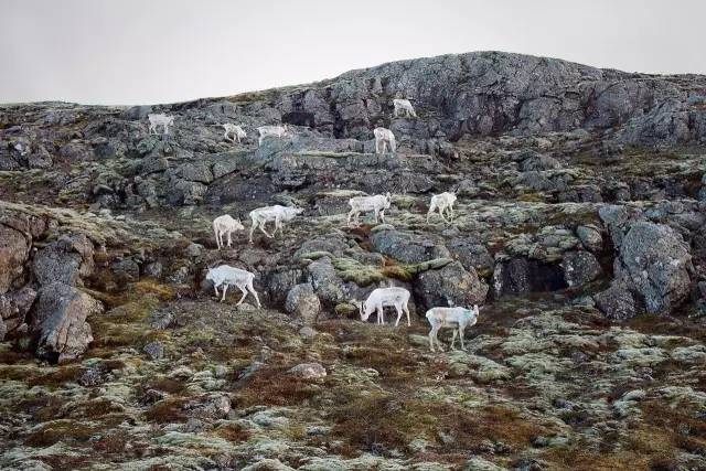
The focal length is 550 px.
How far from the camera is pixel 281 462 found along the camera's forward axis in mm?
15000

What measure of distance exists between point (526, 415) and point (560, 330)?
1119 cm

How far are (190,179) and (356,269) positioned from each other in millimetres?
27687

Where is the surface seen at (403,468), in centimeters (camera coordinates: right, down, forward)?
(134, 622, 1465)

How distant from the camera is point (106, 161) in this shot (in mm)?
64000

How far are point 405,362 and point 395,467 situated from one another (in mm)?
10724

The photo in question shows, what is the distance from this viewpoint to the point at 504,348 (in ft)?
90.2

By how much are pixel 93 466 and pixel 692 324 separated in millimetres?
28921

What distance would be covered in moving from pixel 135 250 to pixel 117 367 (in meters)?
15.8

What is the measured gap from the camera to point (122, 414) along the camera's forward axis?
18859 mm

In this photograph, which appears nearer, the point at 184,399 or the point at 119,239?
the point at 184,399

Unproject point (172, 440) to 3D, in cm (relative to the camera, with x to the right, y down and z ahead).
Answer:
(-535, 609, 1627)

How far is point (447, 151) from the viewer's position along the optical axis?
213 ft

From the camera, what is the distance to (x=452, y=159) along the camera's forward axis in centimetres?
6481

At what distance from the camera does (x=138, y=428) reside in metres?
17.5

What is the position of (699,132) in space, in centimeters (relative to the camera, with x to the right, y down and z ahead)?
(4052, -1198, 6400)

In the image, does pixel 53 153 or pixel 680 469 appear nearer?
pixel 680 469

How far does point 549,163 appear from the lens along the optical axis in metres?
60.8

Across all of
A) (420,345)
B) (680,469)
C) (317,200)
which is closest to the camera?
(680,469)

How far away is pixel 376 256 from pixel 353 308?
6.00 meters

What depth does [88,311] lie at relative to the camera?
28891mm

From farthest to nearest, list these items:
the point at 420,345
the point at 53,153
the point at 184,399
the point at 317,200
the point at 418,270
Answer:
the point at 53,153, the point at 317,200, the point at 418,270, the point at 420,345, the point at 184,399

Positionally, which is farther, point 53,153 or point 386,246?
point 53,153
